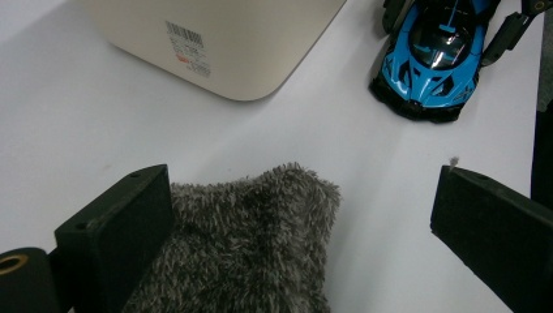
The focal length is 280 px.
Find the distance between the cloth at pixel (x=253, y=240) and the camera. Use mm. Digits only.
131
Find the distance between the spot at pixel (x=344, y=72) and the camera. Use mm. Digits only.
231
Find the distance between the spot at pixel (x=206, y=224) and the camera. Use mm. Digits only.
134
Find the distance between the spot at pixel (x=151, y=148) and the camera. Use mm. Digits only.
196
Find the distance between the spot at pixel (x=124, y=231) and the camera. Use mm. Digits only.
68
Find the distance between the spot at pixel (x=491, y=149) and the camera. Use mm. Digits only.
199
